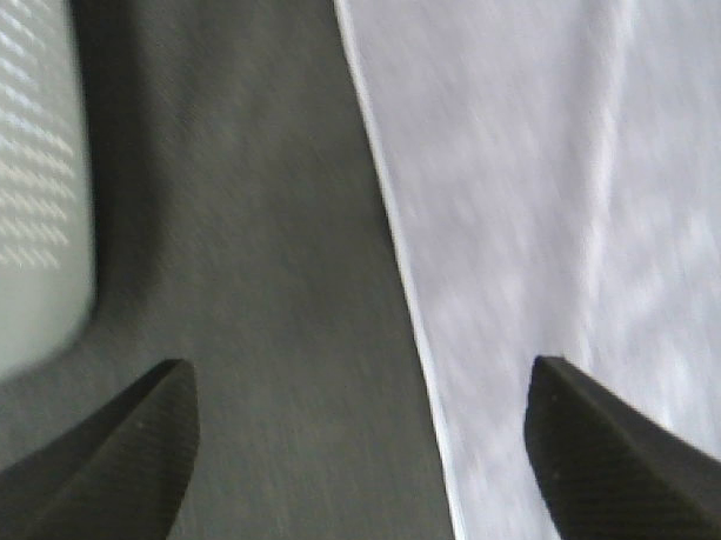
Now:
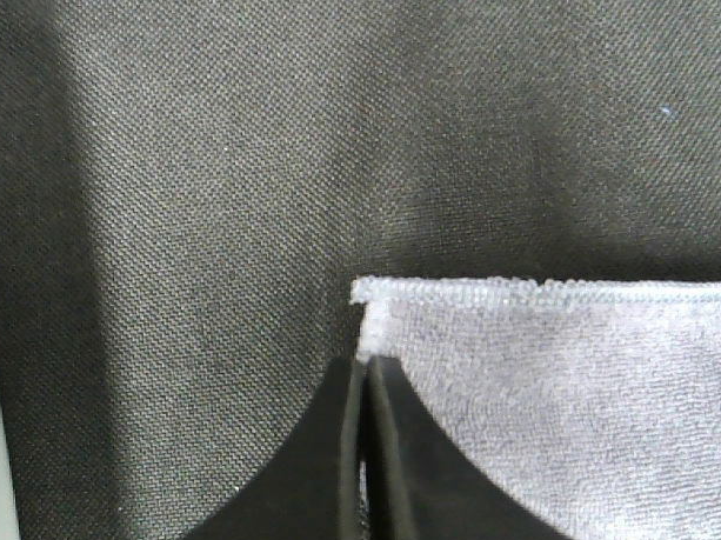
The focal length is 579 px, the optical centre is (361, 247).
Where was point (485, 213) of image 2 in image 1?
out of view
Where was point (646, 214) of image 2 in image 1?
out of view
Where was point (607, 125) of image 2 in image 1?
out of view
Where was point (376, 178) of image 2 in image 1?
out of view
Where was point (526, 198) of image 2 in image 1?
out of view
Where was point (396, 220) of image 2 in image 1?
out of view
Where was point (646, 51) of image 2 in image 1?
out of view
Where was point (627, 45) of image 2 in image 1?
out of view
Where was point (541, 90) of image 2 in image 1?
out of view
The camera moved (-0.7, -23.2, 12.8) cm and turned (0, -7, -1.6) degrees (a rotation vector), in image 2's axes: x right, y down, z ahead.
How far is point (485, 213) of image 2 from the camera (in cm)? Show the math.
Match in image 1: out of view, so can't triangulate
Depth ~ 18.8 cm
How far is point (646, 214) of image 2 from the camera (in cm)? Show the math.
Match in image 1: out of view, so can't triangulate
Depth ~ 18.5 cm
